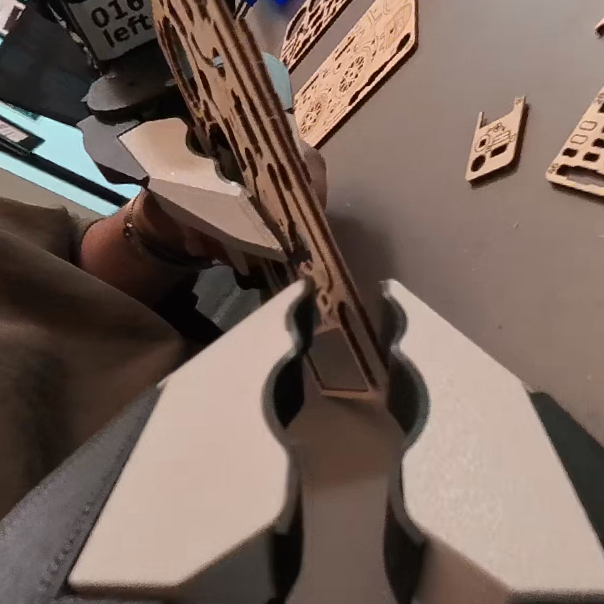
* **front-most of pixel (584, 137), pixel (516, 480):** pixel (516, 480)
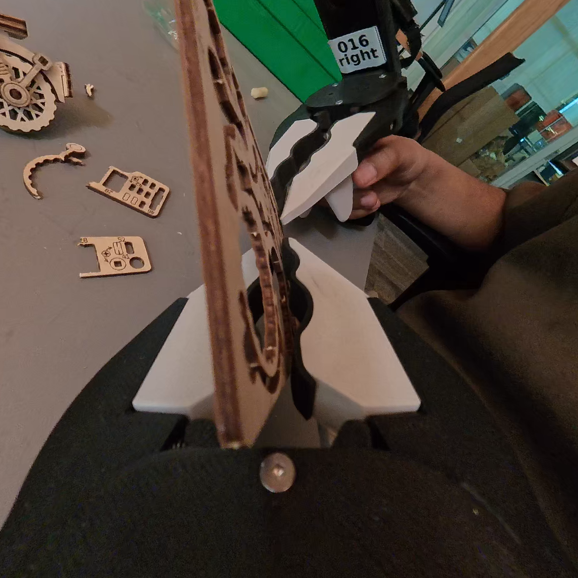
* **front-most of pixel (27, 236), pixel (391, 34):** pixel (27, 236)
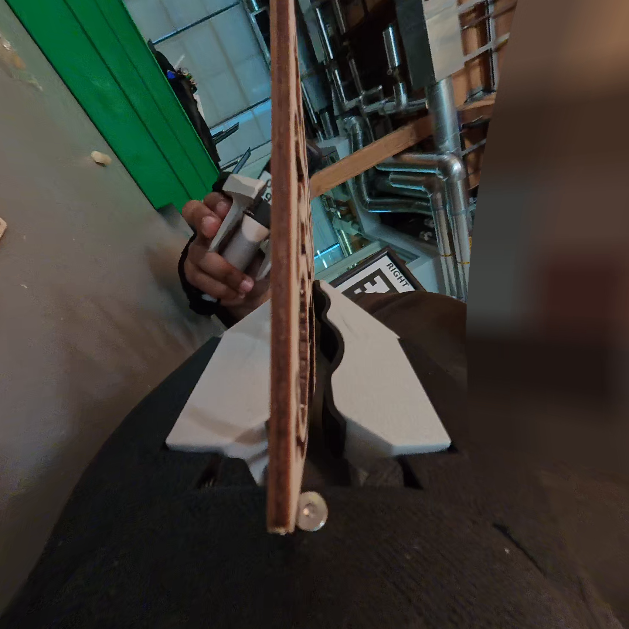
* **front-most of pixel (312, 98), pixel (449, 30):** pixel (449, 30)
